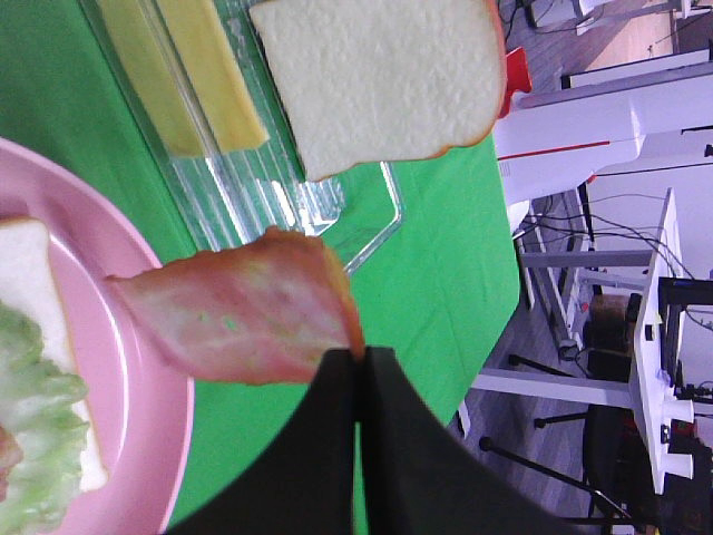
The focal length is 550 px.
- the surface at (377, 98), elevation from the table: 0.066 m.
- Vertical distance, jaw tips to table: 0.159 m.
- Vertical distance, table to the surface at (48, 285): 0.026 m.
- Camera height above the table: 0.231 m.
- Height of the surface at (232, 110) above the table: 0.068 m.
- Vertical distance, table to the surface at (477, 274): 0.000 m.
